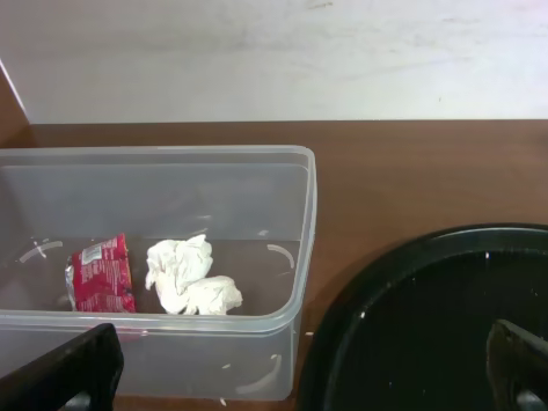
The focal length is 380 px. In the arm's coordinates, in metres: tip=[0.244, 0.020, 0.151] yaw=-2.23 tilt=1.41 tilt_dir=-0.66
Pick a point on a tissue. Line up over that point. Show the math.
Tissue: pixel (191, 276)
Going straight down, the gripper lands: below the picture
Gap right in the picture ≈ -0.100 m
Gap up in the picture ≈ 0.165 m
Picture right, in the arm's axes = (cos(yaw), sin(yaw)) = (cos(-2.23), sin(-2.23)) = (-0.612, -0.790)
Picture up, in the arm's axes = (-sin(yaw), cos(yaw)) = (0.790, -0.612)
Move = gap right × picture right + gap up × picture up = -0.100 × (-0.612, -0.790) + 0.165 × (0.790, -0.612) = (0.192, -0.022) m
Target = tip + move = (0.244, 0.020) + (0.192, -0.022) = (0.436, -0.002) m
Length of the move = √(0.192² + (-0.022)²) = 0.193 m
Lined up before moving (within 0.02 m)? 0.193 ≥ 0.02, so no
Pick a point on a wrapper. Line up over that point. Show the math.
Wrapper: pixel (99, 274)
Going straight down, the gripper lands: below the picture
Gap right in the picture ≈ -0.182 m
Gap up in the picture ≈ 0.169 m
Picture right, in the arm's axes = (cos(yaw), sin(yaw)) = (cos(-2.23), sin(-2.23)) = (-0.612, -0.790)
Picture up, in the arm's axes = (-sin(yaw), cos(yaw)) = (0.790, -0.612)
Move = gap right × picture right + gap up × picture up = -0.182 × (-0.612, -0.790) + 0.169 × (0.790, -0.612) = (0.245, 0.040) m
Target = tip + move = (0.244, 0.020) + (0.245, 0.040) = (0.489, 0.060) m
Length of the move = √(0.245² + 0.040²) = 0.248 m
Lined up before moving (within 0.02 m)? 0.248 ≥ 0.02, so no
